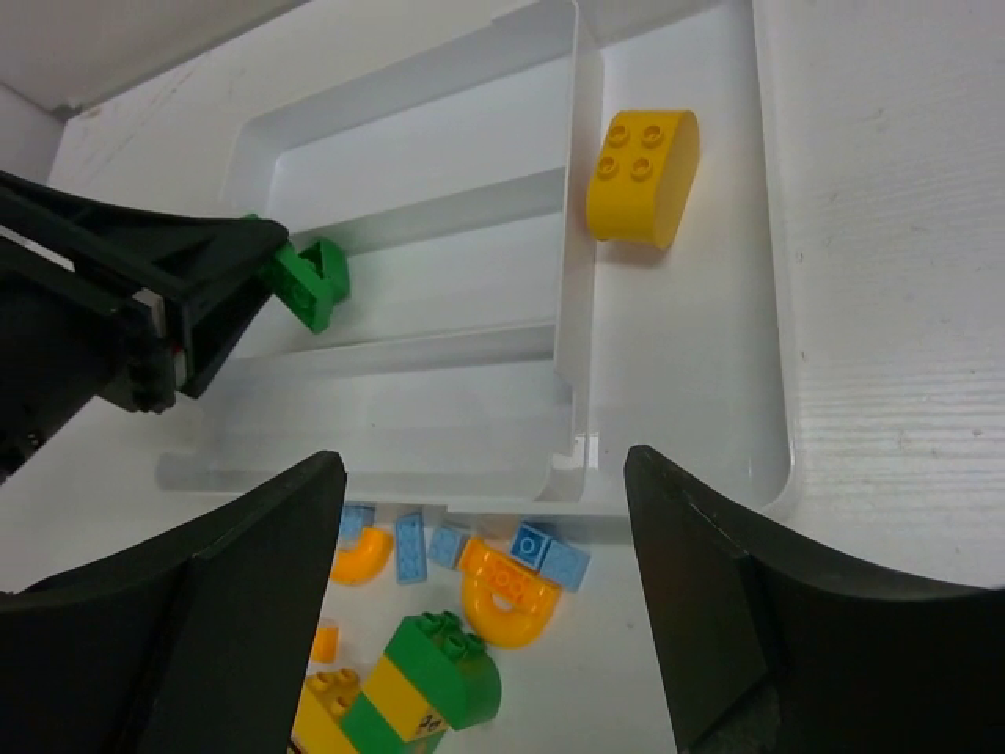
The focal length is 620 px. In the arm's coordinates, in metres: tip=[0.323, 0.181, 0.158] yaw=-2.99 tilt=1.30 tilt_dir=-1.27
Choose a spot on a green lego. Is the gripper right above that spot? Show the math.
Green lego: pixel (445, 660)
Where the gripper would land: (648, 534)
Gap right in the image ≈ -0.081 m
Gap up in the image ≈ -0.048 m
Image right, in the arm's axes = (cos(yaw), sin(yaw)) = (cos(-2.99), sin(-2.99)) = (-0.989, -0.151)
Image up, in the arm's axes = (-sin(yaw), cos(yaw)) = (0.151, -0.989)
Move = gap right · image right + gap up · image up = -0.081 · (-0.989, -0.151) + (-0.048) · (0.151, -0.989) = (0.073, 0.060) m
Target = tip + move = (0.323, 0.181) + (0.073, 0.060) = (0.396, 0.241) m
Length of the move = √(0.073² + 0.060²) = 0.094 m
Lined up (within 0.02 m)? 0.094 ≥ 0.02, so no
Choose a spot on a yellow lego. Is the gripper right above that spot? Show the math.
Yellow lego: pixel (647, 164)
Where the gripper would land: (648, 534)
Gap right in the image ≈ 0.028 m
Gap up in the image ≈ 0.145 m
Image right, in the arm's axes = (cos(yaw), sin(yaw)) = (cos(-2.99), sin(-2.99)) = (-0.989, -0.151)
Image up, in the arm's axes = (-sin(yaw), cos(yaw)) = (0.151, -0.989)
Move = gap right · image right + gap up · image up = 0.028 · (-0.989, -0.151) + 0.145 · (0.151, -0.989) = (-0.006, -0.148) m
Target = tip + move = (0.323, 0.181) + (-0.006, -0.148) = (0.317, 0.033) m
Length of the move = √((-0.006)² + (-0.148)²) = 0.148 m
Lined up (within 0.02 m)? 0.148 ≥ 0.02, so no
